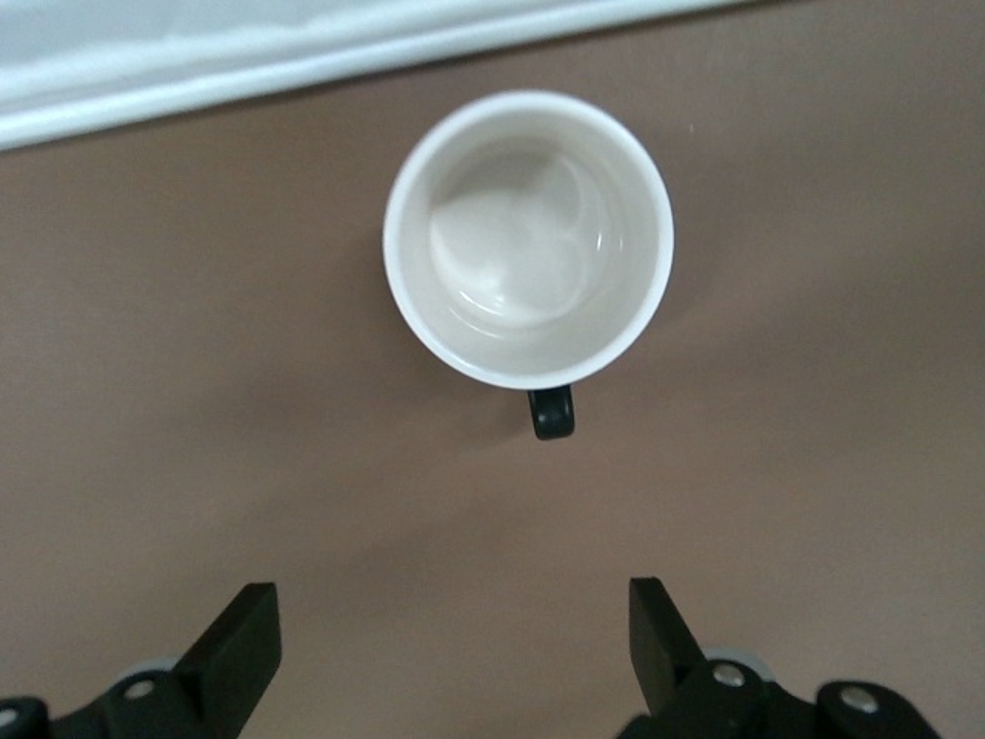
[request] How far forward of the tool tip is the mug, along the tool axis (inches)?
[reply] 4.5
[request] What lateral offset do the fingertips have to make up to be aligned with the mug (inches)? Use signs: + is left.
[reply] -1.0
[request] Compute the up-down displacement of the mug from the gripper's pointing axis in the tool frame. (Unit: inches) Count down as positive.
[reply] -4.4
